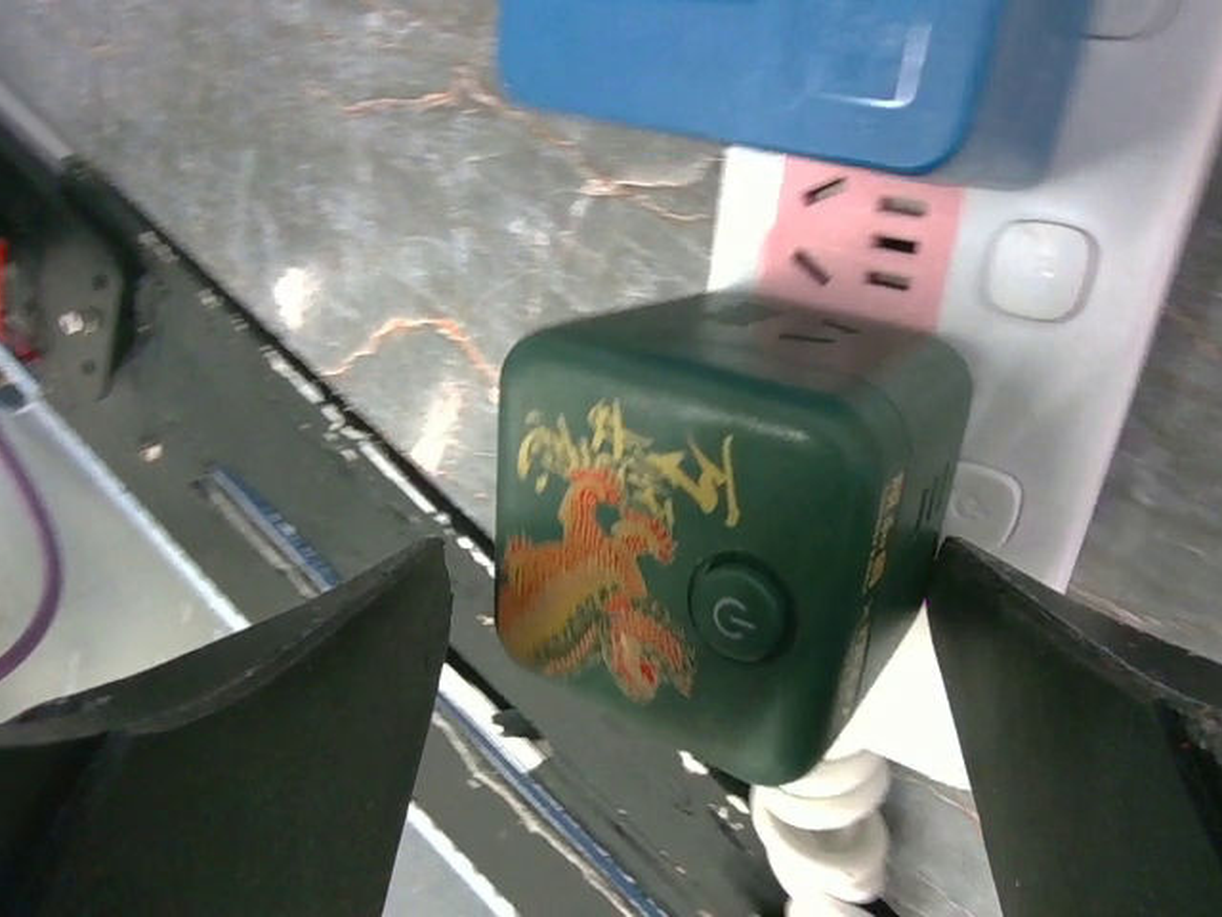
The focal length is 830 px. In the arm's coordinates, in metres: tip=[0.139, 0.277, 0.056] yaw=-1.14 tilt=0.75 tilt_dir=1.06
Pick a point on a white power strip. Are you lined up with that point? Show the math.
White power strip: at (1070, 243)
Going straight down, the gripper lands at: (689, 554)
Offset right in the picture ≈ 0.055 m
Offset up in the picture ≈ 0.055 m
Picture right, in the arm's axes = (cos(yaw), sin(yaw)) = (cos(-1.14), sin(-1.14)) = (0.418, -0.909)
Picture up, in the arm's axes = (-sin(yaw), cos(yaw)) = (0.909, 0.418)
Move = offset right × picture right + offset up × picture up = 0.055 × (0.418, -0.909) + 0.055 × (0.909, 0.418) = (0.073, -0.027) m
Target = tip + move = (0.139, 0.277) + (0.073, -0.027) = (0.212, 0.250) m
Length of the move = √(0.073² + (-0.027)²) = 0.078 m
Lined up (within 0.02 m)? 0.078 ≥ 0.02, so no
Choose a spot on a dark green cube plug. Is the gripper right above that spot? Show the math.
Dark green cube plug: at (734, 428)
Going straight down, the gripper lands at: (689, 554)
Offset right in the picture ≈ 0.025 m
Offset up in the picture ≈ 0.035 m
Picture right, in the arm's axes = (cos(yaw), sin(yaw)) = (cos(-1.14), sin(-1.14)) = (0.418, -0.909)
Picture up, in the arm's axes = (-sin(yaw), cos(yaw)) = (0.909, 0.418)
Move = offset right × picture right + offset up × picture up = 0.025 × (0.418, -0.909) + 0.035 × (0.909, 0.418) = (0.042, -0.008) m
Target = tip + move = (0.139, 0.277) + (0.042, -0.008) = (0.181, 0.269) m
Length of the move = √(0.042² + (-0.008)²) = 0.043 m
Lined up (within 0.02 m)? 0.043 ≥ 0.02, so no
